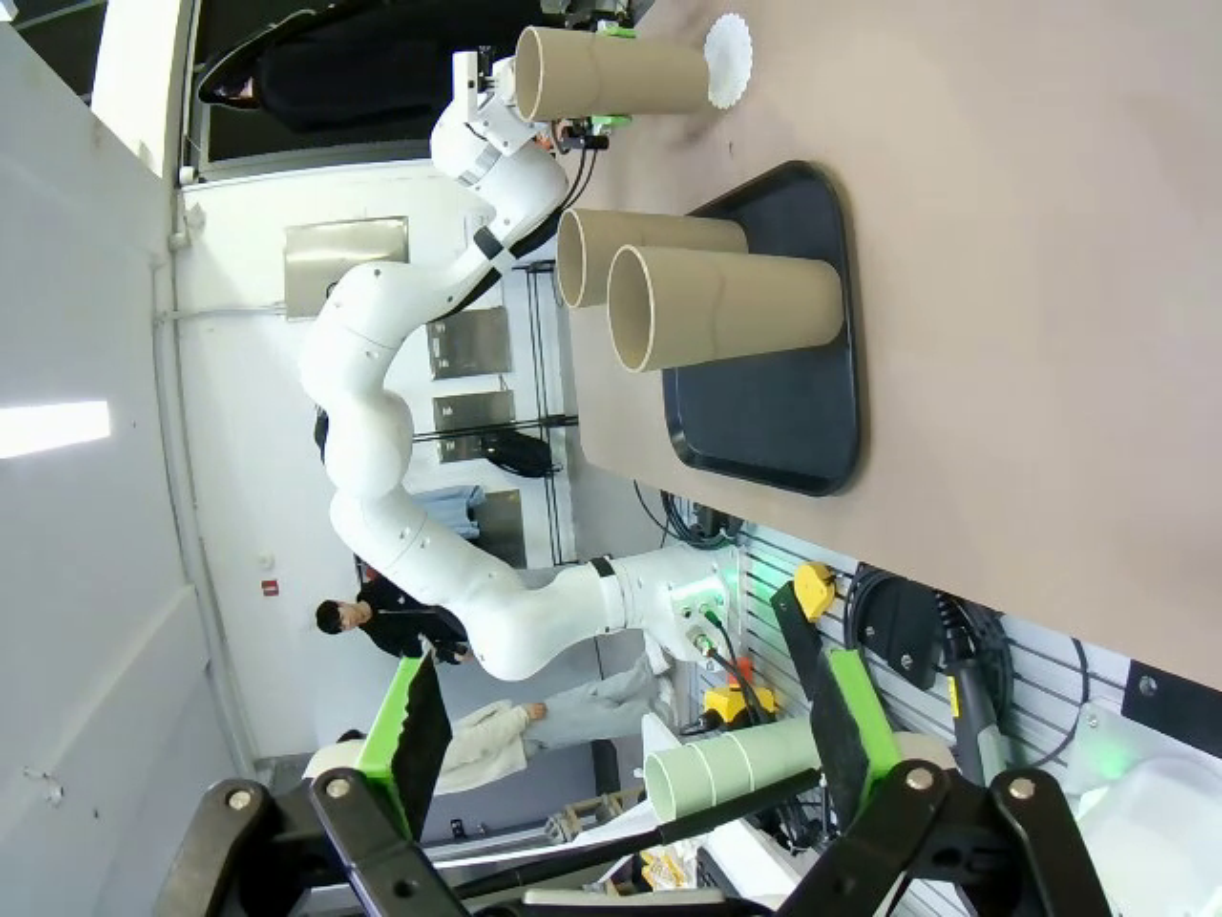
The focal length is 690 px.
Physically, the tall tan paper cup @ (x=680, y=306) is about 169 mm in length.
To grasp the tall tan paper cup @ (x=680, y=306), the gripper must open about 70 mm.
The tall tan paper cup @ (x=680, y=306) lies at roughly 424 mm from the camera.
